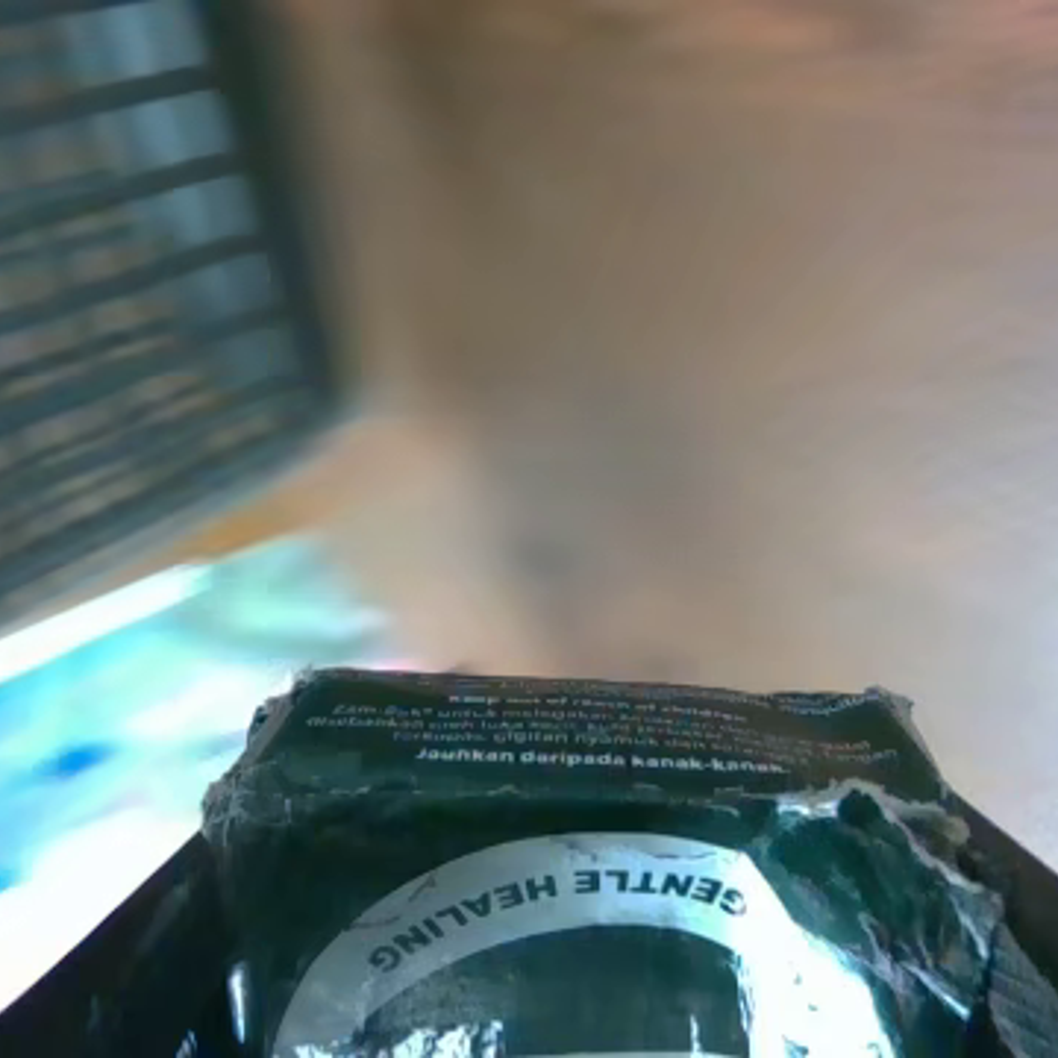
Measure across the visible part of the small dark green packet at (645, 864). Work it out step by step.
True span ≈ 5.7 cm
Edge pixels: (218, 864), (956, 864)
Apparent span = 956 − 218 = 738 px
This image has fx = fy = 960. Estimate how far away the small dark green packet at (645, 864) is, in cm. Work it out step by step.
Depth = focal length × true span / apparent span = 960 × 5.7 / 738 = 7.4 cm
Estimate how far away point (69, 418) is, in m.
0.42
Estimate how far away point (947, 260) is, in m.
0.17
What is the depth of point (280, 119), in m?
0.43
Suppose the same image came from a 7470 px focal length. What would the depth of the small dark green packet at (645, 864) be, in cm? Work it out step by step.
Depth = focal length × true span / apparent span = 7470 × 5.7 / 738 = 57.7 cm
